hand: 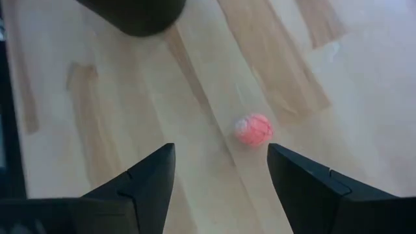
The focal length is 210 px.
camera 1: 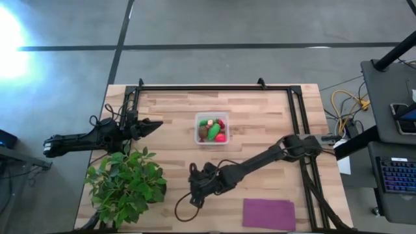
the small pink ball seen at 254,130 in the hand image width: 28 mm.
